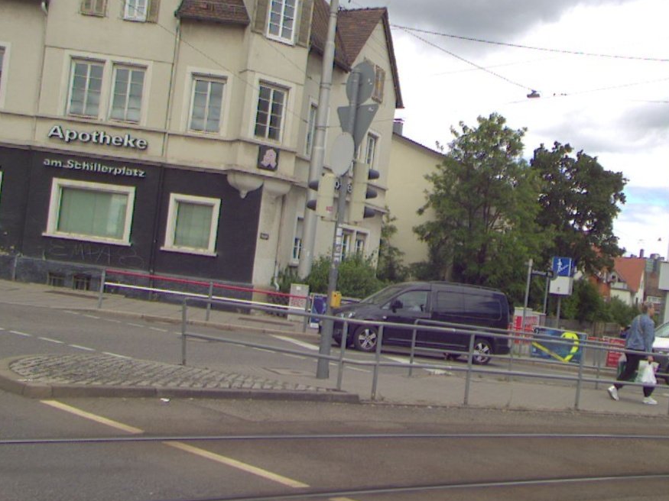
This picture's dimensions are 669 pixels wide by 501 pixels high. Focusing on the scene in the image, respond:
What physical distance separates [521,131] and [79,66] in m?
21.2

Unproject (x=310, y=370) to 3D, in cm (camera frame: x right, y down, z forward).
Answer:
(-33, 172, 1118)

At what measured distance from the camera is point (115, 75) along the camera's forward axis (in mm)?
25023

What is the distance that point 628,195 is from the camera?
171 feet

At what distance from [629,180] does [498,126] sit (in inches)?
717

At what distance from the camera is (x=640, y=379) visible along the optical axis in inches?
478

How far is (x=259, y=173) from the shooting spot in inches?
966

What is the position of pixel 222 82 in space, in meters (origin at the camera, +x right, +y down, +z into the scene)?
(-3.63, -5.27, 25.09)

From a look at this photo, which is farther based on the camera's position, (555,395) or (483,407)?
(555,395)

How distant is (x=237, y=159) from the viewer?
24.3m

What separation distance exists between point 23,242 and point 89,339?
14.2 metres

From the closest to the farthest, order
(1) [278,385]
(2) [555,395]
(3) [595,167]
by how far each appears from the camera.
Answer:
(1) [278,385]
(2) [555,395]
(3) [595,167]

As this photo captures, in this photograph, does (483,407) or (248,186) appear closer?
(483,407)

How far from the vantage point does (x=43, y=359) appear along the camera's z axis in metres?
8.29

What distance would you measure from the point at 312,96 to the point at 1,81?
1004 cm

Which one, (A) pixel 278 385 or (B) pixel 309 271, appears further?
(B) pixel 309 271

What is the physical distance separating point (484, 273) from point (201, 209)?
1620 centimetres

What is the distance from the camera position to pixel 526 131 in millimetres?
37532

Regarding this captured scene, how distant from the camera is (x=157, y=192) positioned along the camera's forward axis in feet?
81.2

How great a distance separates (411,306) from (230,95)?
995 centimetres

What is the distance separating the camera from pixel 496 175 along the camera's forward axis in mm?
36179

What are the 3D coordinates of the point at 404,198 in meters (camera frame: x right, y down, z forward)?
(3.94, -2.80, 41.73)

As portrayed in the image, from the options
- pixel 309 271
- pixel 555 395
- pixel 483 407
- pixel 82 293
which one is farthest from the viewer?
pixel 309 271
